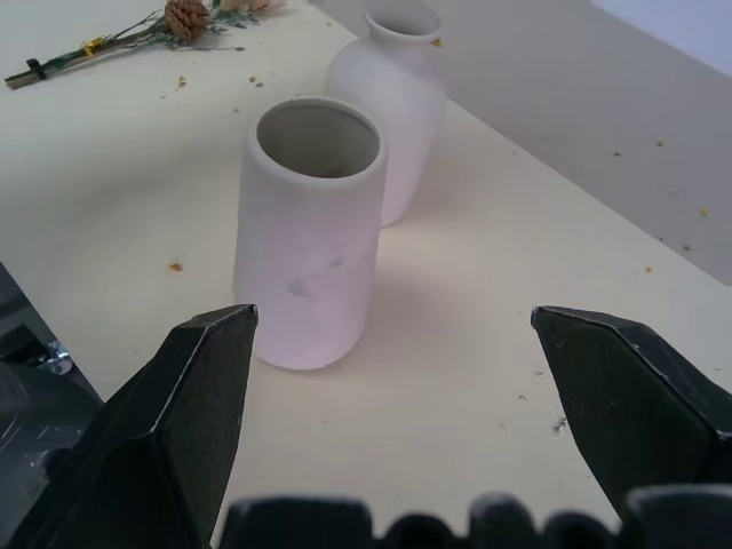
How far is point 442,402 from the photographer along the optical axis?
275 millimetres

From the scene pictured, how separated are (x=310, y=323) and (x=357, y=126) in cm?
9.7

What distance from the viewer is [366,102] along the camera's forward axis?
0.872 ft

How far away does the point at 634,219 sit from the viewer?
415mm

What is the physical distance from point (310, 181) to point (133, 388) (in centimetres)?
11.3

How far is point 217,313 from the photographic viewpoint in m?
0.09

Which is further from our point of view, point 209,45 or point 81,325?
point 209,45

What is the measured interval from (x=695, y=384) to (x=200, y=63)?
47.2 cm

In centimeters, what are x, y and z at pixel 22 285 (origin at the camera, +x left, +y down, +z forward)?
(20.6, 0.7, 27.0)

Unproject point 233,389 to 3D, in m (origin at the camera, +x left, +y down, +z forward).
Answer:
(0.025, 0.022, 0.087)

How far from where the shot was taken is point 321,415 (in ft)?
0.84

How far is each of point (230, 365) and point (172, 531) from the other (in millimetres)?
29

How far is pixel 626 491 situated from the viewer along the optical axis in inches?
2.86

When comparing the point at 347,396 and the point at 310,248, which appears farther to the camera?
the point at 347,396

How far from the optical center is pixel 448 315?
311 millimetres

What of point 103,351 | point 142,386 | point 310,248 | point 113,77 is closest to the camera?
point 142,386

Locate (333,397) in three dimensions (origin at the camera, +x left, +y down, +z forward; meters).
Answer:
(0.017, 0.072, 0.264)

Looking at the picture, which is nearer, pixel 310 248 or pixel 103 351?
pixel 310 248

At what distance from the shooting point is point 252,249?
0.20 meters

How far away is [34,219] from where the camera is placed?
0.979 feet

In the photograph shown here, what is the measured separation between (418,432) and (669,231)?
322 millimetres

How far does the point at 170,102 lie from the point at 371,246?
11.08 inches

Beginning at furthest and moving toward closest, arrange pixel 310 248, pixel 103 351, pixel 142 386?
1. pixel 103 351
2. pixel 310 248
3. pixel 142 386
